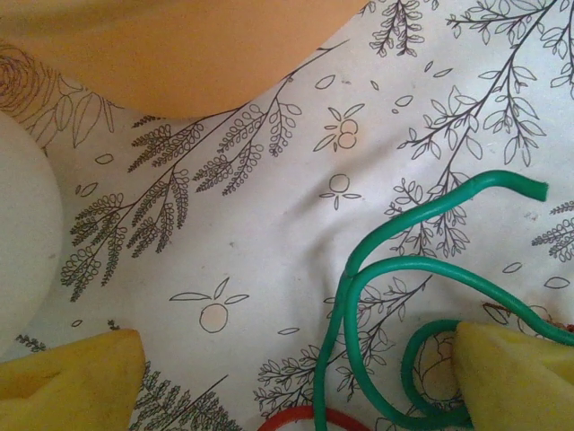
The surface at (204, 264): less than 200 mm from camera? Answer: Yep.
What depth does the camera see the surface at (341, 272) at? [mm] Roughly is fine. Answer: 97 mm, roughly.
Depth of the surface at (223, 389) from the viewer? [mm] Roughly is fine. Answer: 96 mm from the camera.
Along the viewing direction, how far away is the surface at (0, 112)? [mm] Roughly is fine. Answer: Roughly 96 mm from the viewpoint.
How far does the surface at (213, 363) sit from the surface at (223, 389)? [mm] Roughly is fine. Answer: approx 8 mm
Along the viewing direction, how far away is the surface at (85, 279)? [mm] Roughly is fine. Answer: Looks like 102 mm.
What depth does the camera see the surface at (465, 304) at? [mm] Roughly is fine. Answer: It's roughly 94 mm from the lens.
